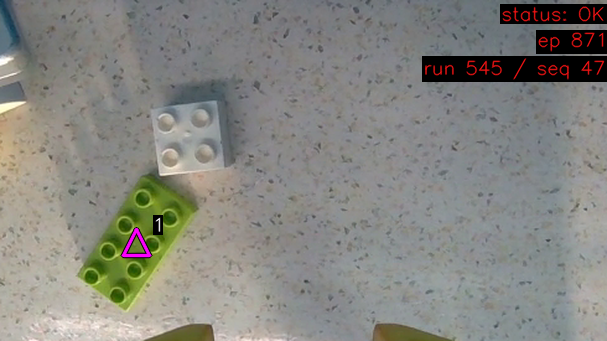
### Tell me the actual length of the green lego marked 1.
About 2.5 inches.

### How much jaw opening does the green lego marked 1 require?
About 1.2 inches.

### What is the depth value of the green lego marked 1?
About 9.4 inches.

